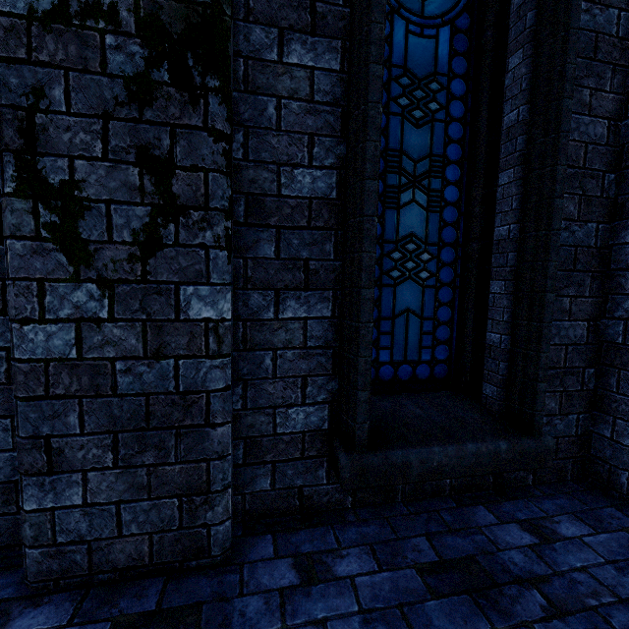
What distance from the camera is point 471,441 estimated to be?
2039 millimetres

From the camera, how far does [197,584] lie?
1.62m

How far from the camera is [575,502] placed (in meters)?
2.31

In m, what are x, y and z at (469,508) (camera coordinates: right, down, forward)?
(1.09, 1.37, 2.22)

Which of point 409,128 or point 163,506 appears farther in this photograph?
point 409,128

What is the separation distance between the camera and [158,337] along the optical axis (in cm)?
157

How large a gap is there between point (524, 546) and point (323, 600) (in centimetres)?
128

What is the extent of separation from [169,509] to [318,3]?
2.97 m

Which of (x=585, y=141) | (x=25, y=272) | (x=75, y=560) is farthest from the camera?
(x=585, y=141)

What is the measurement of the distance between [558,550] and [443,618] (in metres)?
0.94

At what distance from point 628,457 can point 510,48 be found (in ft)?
10.2

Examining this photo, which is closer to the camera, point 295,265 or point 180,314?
point 180,314

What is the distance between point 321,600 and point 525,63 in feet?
11.3

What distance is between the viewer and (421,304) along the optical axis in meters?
2.65

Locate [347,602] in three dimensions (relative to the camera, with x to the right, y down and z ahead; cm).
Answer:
(16, 141, 154)

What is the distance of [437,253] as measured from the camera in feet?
8.67

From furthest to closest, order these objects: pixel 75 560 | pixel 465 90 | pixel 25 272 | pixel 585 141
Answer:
1. pixel 465 90
2. pixel 585 141
3. pixel 75 560
4. pixel 25 272

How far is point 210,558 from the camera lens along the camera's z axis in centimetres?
173

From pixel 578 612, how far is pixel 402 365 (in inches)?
63.8

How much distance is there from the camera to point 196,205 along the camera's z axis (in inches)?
61.0

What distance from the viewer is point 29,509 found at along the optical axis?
4.99 ft

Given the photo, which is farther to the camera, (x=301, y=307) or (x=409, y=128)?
(x=409, y=128)

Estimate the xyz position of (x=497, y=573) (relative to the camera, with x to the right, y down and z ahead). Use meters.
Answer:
(1.00, 1.42, 1.72)
